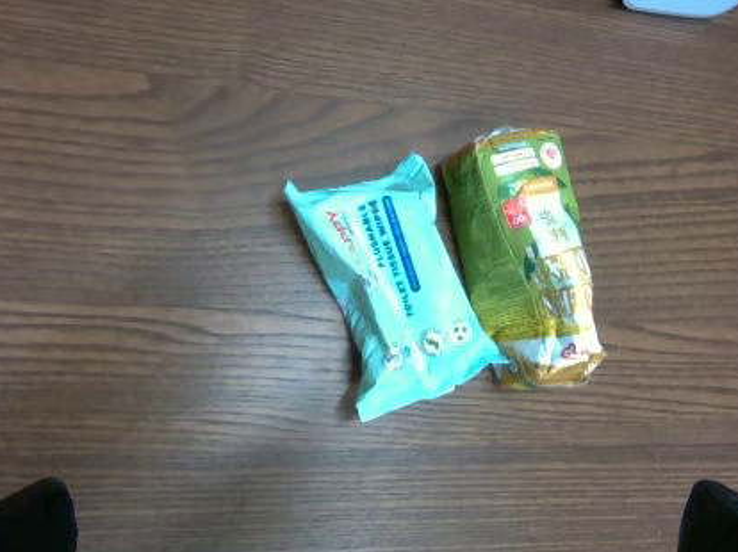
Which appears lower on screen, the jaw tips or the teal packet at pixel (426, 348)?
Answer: the jaw tips
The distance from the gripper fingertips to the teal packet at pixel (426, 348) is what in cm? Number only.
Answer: 19.4
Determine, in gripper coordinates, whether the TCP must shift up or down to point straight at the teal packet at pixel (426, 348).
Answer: down
